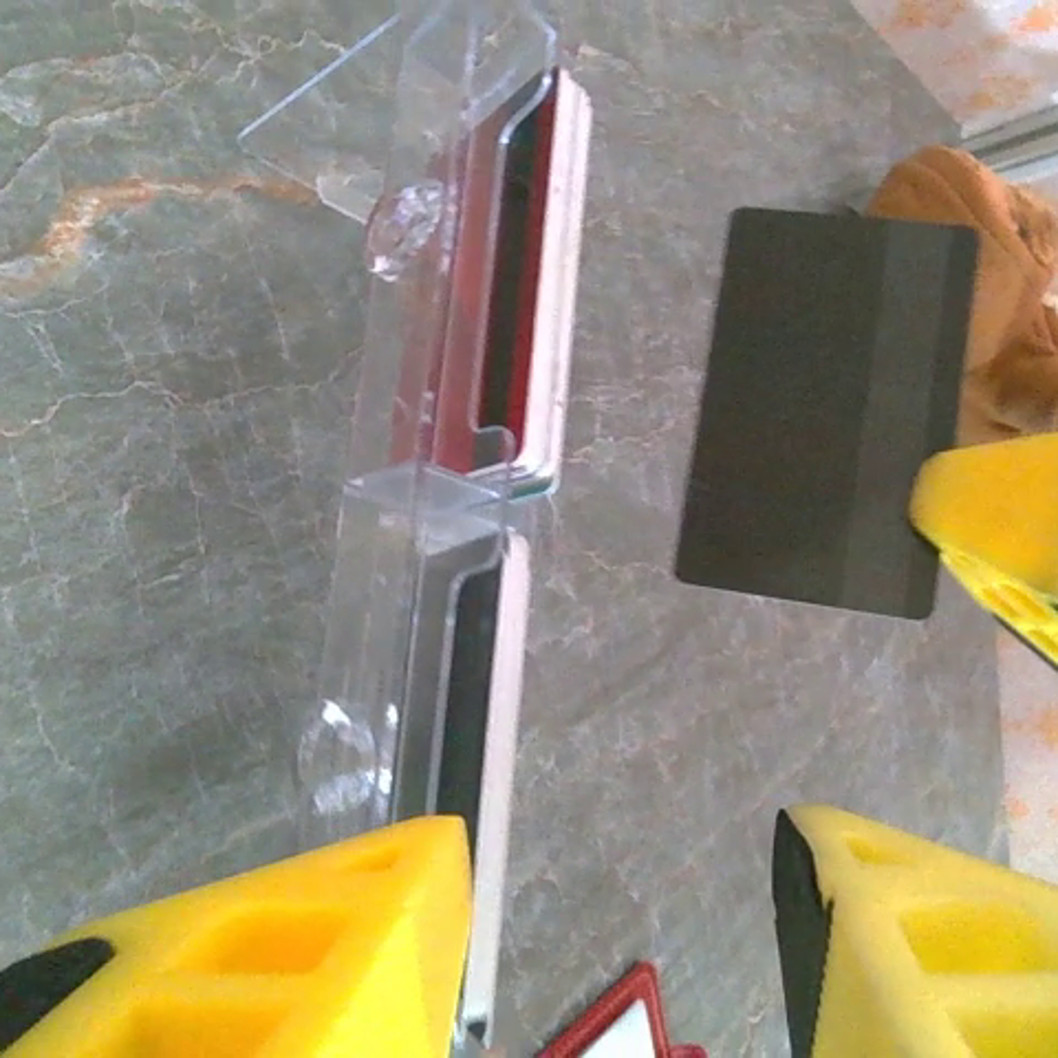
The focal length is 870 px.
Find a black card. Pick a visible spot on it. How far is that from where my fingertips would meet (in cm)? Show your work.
Where the fingertips would meet: at (621, 852), depth ≈ 9.4 cm
Black card: at (829, 397), depth ≈ 18.0 cm
Ahead = object depth - fingertip depth = 18.0 - 9.4 = 8.6 cm
Right of the fingertips ≈ 4.4 cm
Down from the fingertips ≈ -6.2 cm
Straight-line distance = sqrt(ahead^2 + right^2 + down^2) = sqrt(8.6^2 + 4.4^2 + (-6.2)^2) = 11.5 cm
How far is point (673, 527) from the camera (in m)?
0.364
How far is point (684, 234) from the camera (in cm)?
38.5
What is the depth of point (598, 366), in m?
0.334
